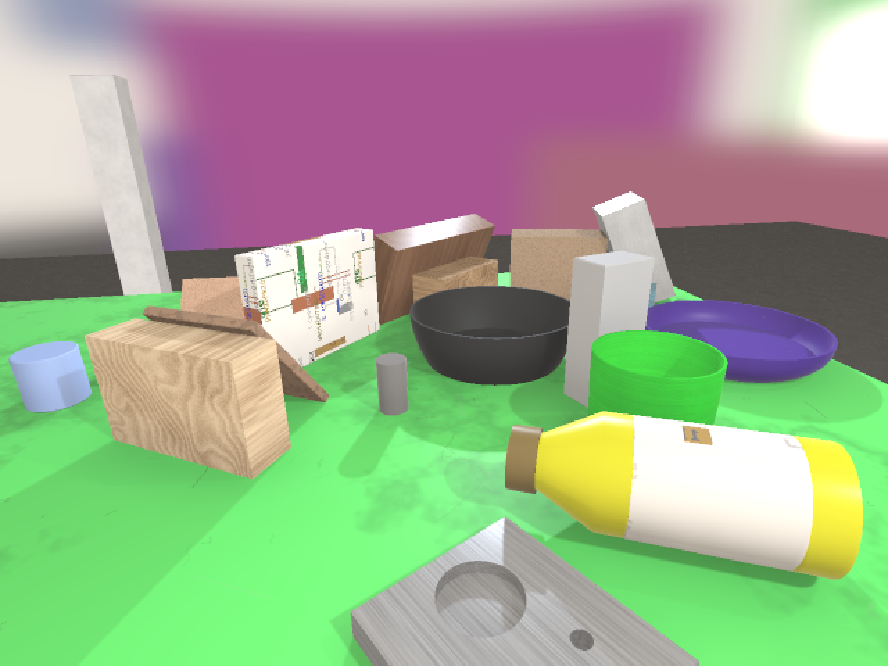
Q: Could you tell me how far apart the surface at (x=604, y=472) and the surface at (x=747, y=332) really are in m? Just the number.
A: 0.312
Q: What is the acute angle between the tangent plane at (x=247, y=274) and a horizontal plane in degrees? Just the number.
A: 89
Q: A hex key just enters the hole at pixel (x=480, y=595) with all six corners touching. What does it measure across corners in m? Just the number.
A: 0.033
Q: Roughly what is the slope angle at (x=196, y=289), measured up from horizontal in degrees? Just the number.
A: 55
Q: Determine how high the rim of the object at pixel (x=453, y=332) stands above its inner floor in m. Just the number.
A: 0.037
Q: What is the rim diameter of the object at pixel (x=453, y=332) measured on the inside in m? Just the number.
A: 0.128
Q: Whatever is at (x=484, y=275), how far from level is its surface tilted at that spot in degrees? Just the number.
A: 90
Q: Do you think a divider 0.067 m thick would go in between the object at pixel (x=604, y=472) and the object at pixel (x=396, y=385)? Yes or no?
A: yes
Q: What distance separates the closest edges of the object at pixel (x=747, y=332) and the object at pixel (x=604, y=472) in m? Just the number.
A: 0.134
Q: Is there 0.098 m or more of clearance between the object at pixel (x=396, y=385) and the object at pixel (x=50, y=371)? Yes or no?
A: yes
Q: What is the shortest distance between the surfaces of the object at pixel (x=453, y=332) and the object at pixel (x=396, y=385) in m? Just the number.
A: 0.036
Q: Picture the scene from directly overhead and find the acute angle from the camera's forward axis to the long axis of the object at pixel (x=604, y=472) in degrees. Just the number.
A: 72
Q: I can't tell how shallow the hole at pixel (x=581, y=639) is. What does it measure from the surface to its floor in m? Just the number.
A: 0.007
